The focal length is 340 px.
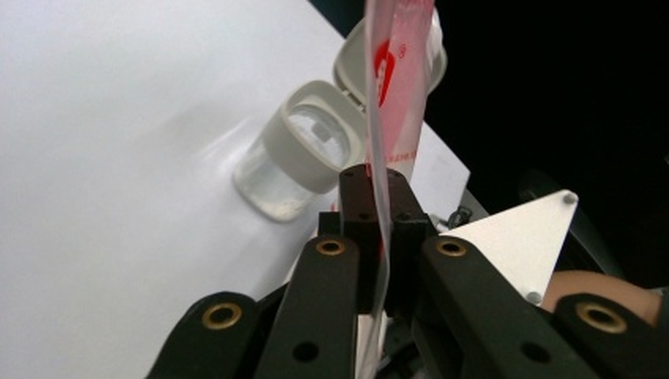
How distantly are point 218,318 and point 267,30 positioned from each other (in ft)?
1.401

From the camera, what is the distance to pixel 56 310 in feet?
0.661

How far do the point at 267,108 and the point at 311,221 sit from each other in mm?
133

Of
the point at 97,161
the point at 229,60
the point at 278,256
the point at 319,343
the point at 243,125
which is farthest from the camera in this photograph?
the point at 229,60

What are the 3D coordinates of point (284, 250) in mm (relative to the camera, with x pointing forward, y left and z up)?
(305, 44, -54)

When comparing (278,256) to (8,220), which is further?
(278,256)

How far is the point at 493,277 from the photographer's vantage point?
0.065m

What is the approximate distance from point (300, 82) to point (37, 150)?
0.266 metres

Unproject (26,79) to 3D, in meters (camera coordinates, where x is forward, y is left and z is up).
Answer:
(0.246, 0.224, 0.080)

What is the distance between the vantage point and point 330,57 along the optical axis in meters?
0.472

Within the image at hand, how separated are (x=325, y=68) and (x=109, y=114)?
26.8 centimetres

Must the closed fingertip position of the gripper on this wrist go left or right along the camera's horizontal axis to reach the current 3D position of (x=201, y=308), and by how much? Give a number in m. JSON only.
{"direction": "left", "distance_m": 0.033}

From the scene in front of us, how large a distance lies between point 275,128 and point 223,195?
0.296ft

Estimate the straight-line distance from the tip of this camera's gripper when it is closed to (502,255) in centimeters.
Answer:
8.4

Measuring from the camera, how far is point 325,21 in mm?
503

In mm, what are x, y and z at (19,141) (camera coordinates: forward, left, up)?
(228, 211, 32)

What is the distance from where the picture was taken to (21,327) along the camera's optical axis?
190mm

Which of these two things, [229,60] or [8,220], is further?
[229,60]

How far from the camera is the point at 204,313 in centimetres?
5.9

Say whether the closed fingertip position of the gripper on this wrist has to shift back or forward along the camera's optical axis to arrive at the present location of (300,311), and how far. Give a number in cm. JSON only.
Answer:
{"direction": "back", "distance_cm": 5.4}

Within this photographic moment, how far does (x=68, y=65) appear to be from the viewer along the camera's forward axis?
268 mm

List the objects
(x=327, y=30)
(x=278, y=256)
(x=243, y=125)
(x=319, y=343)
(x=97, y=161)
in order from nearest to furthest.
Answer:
1. (x=319, y=343)
2. (x=97, y=161)
3. (x=278, y=256)
4. (x=243, y=125)
5. (x=327, y=30)

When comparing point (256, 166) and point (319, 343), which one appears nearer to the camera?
point (319, 343)

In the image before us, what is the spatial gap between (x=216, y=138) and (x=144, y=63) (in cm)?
9.1

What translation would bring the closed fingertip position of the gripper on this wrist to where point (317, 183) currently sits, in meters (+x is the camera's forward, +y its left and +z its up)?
(0.142, 0.022, 0.006)

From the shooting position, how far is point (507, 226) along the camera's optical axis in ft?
0.537

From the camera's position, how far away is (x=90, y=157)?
24.8 cm
